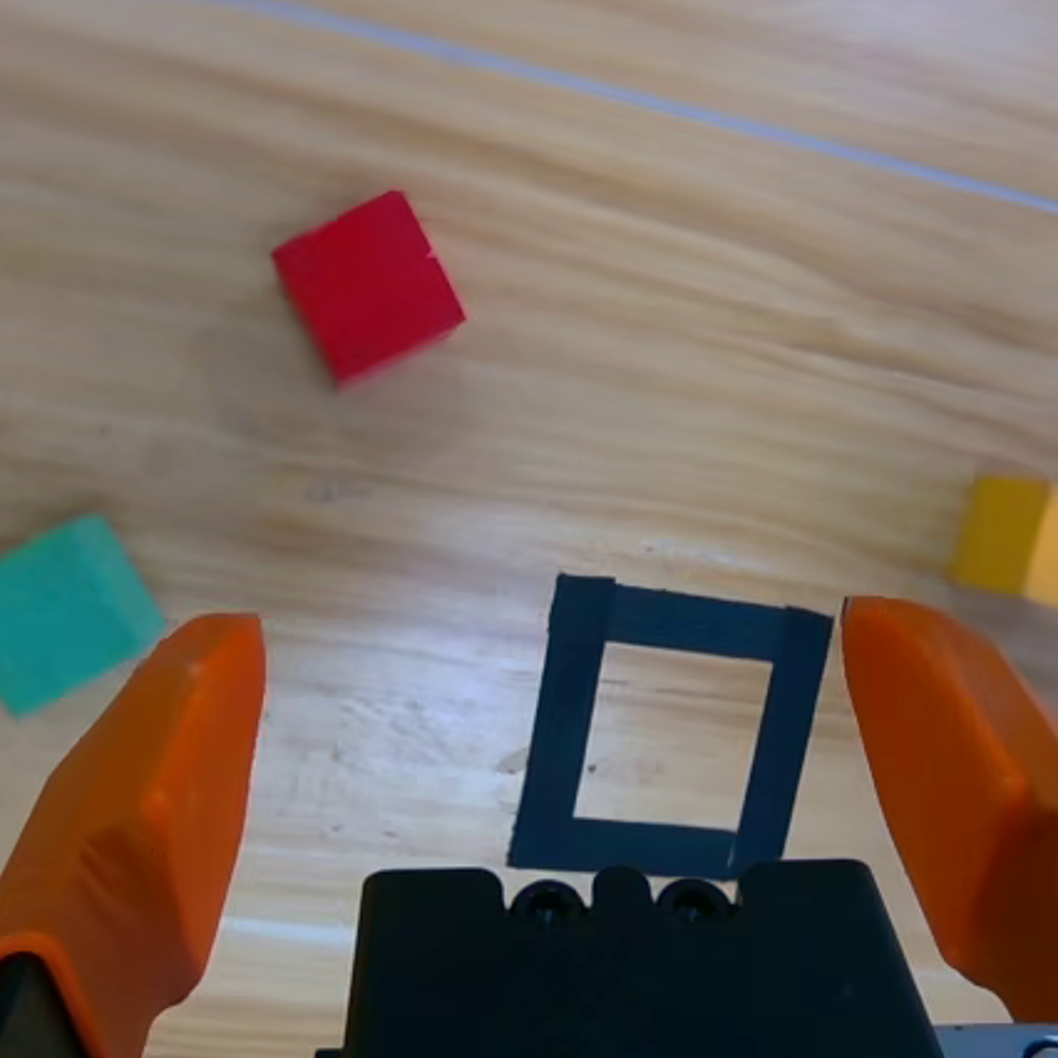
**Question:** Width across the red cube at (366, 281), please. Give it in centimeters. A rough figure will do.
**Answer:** 4 centimeters

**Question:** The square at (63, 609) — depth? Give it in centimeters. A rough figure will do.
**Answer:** 26 centimeters

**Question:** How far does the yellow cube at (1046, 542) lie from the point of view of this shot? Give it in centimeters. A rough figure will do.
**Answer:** 31 centimeters

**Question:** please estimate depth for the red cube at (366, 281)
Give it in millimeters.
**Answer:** 265 millimeters

